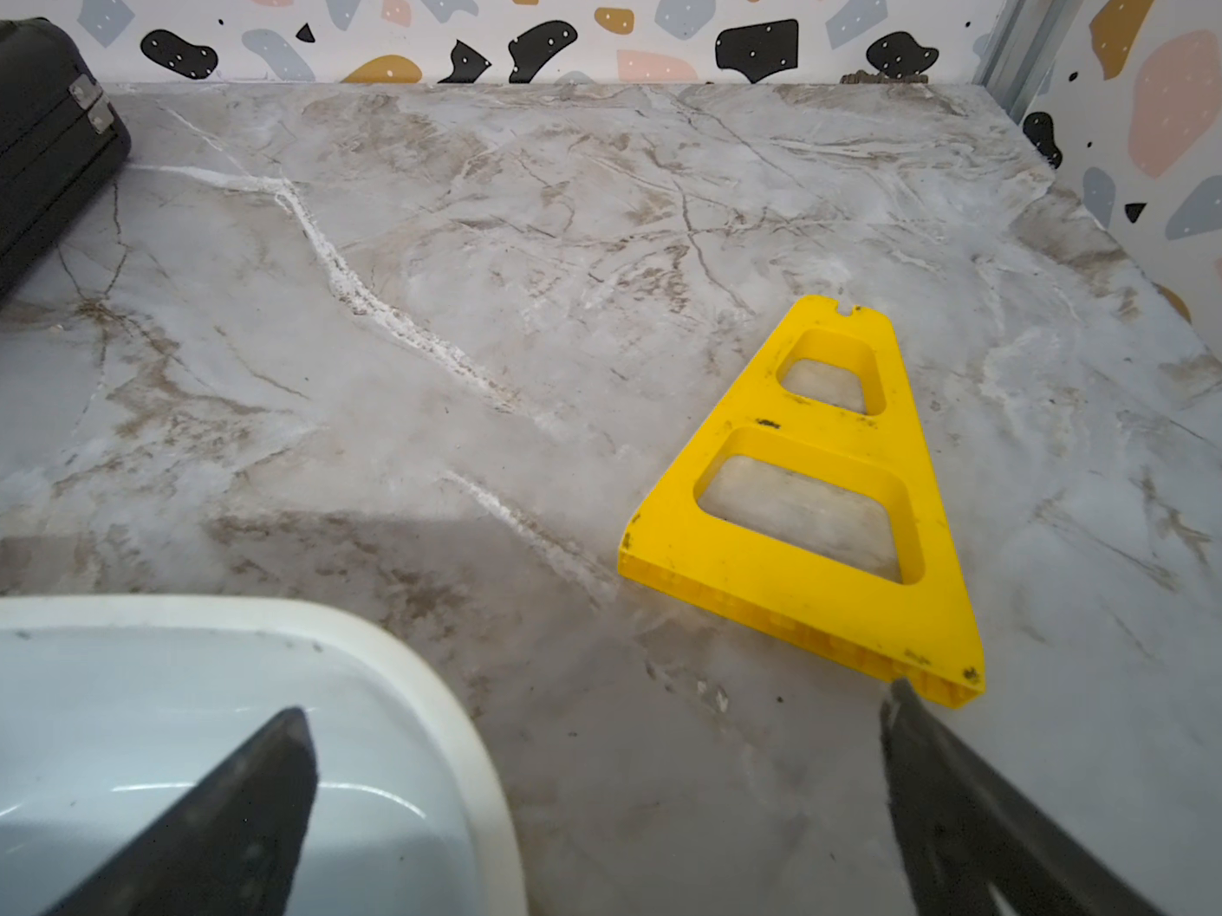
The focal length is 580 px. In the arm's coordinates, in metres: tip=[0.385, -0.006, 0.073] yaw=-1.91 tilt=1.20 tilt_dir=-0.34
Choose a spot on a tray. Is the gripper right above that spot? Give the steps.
Tray: pixel (187, 613)
Spot straight below the gripper: (605, 811)
Gap right in the picture: about -0.071 m
Gap up in the picture: about 0.015 m
Picture right, in the arm's axes = (cos(yaw), sin(yaw)) = (cos(-1.91), sin(-1.91)) = (-0.333, -0.943)
Picture up, in the arm's axes = (-sin(yaw), cos(yaw)) = (0.943, -0.333)
Move = gap right * picture right + gap up * picture up = -0.071 * (-0.333, -0.943) + 0.015 * (0.943, -0.333) = (0.038, 0.062) m
New position = tip + move = (0.385, -0.006) + (0.038, 0.062) = (0.423, 0.056) m
Length of the move = sqrt(0.038^2 + 0.062^2) = 0.073 m
Lined up (within 0.02 m)? 0.073 >= 0.02, so no
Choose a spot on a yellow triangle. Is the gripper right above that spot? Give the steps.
Yellow triangle: pixel (782, 600)
Spot straight below the gripper: (605, 811)
Gap right in the picture: about 0.046 m
Gap up in the picture: about 0.043 m
Picture right, in the arm's axes = (cos(yaw), sin(yaw)) = (cos(-1.91), sin(-1.91)) = (-0.333, -0.943)
Picture up, in the arm's axes = (-sin(yaw), cos(yaw)) = (0.943, -0.333)
Move = gap right * picture right + gap up * picture up = 0.046 * (-0.333, -0.943) + 0.043 * (0.943, -0.333) = (0.025, -0.058) m
New position = tip + move = (0.385, -0.006) + (0.025, -0.058) = (0.410, -0.064) m
Length of the move = sqrt(0.025^2 + (-0.058)^2) = 0.063 m
Lined up (within 0.02 m)? 0.063 >= 0.02, so no
